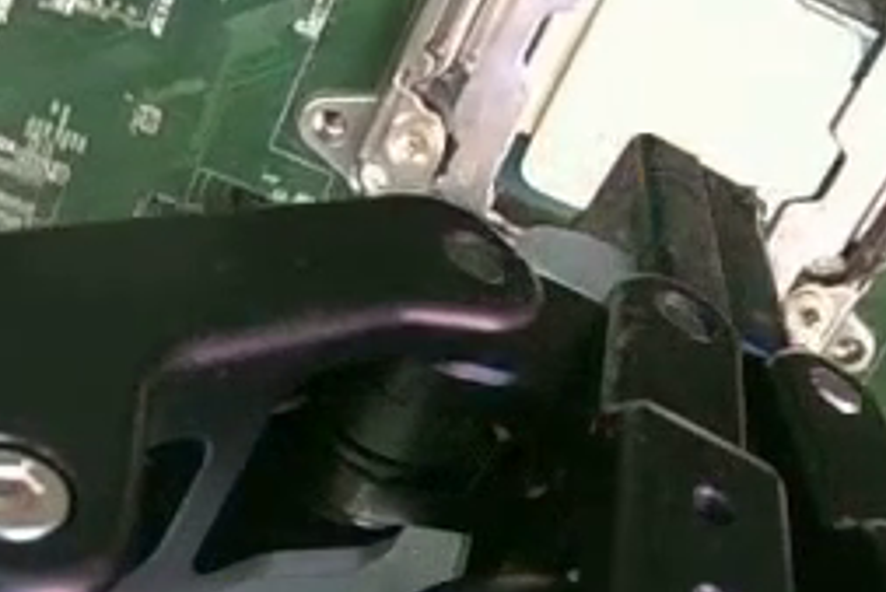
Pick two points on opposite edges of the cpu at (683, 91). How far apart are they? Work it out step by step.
Actual size ~ 4.3 cm
Endpoints: (571, 54), (836, 143)
Size in pixels = sqrt((836 - 571)**2 + (143 - 54)**2) = 280 px
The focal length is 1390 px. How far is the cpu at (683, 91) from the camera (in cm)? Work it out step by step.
Distance = focal length * actual size / size in pixels = 1390 * 4.3 / 280 = 21.3 cm
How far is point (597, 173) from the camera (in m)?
0.213
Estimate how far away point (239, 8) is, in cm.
20.7
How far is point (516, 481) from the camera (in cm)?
11.4
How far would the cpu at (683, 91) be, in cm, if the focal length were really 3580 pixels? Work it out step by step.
Distance = focal length * actual size / size in pixels = 3580 * 4.3 / 280 = 55.0 cm
